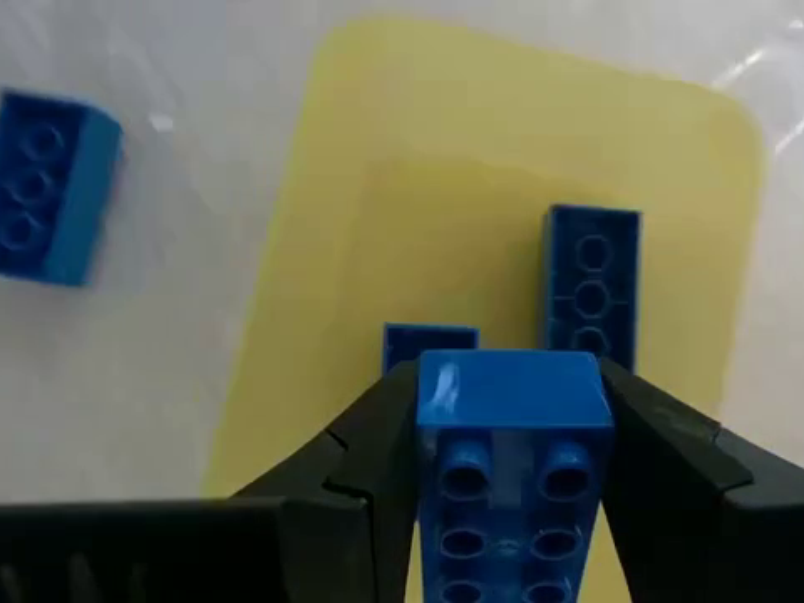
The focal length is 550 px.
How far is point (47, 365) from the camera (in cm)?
20.2
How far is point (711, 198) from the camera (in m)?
0.22
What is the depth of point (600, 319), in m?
0.19
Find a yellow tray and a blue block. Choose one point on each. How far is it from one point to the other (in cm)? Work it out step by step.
Yellow tray: at (464, 128), depth ≈ 21.8 cm
Blue block: at (41, 195), depth ≈ 18.6 cm
Offset in the image plane ≈ 15.0 cm
Depth offset = 21.8 - 18.6 = 3.2 cm
Distance = √(offset in the image plane² + depth offset²) = √(15.0² + 3.2²) = 15.3 cm
